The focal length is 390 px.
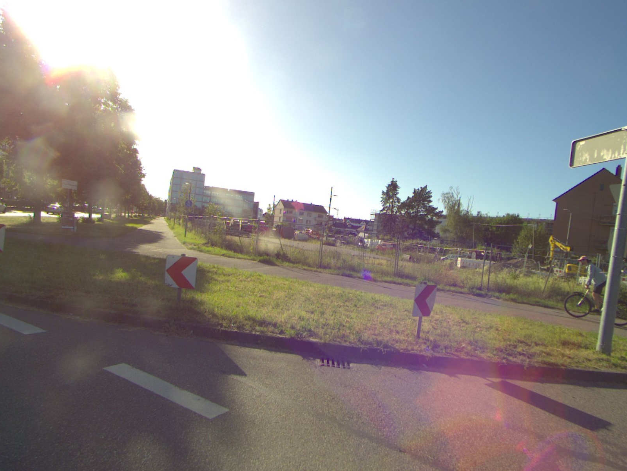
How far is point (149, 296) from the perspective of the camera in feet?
22.2

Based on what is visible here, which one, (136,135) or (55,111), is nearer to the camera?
(55,111)

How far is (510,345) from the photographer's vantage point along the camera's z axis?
650cm

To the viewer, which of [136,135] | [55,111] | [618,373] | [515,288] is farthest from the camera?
[136,135]

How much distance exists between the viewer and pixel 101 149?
2351 centimetres

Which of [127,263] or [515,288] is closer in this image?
[127,263]

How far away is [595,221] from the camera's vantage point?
4710 cm

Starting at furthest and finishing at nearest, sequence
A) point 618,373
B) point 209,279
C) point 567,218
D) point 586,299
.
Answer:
point 567,218, point 586,299, point 209,279, point 618,373

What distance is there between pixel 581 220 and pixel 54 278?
56033 millimetres

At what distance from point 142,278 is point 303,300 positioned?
3.91m

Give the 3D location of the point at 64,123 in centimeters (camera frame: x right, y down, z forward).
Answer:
(-1390, -602, 2181)

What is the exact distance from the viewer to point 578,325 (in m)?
10.9

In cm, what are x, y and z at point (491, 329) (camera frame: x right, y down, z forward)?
(362, 184, 777)

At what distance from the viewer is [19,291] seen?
6.26 m

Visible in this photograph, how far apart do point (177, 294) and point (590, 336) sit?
8790mm

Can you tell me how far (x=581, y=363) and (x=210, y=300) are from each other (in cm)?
631

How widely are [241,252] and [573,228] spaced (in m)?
46.2

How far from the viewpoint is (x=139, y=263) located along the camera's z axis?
1243cm

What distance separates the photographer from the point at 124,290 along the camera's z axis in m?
7.09

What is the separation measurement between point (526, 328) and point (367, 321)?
11.9 feet

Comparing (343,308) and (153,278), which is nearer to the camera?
(343,308)

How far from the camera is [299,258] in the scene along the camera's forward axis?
1873 centimetres

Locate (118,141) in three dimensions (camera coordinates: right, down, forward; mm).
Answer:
(-11665, -5385, 23304)
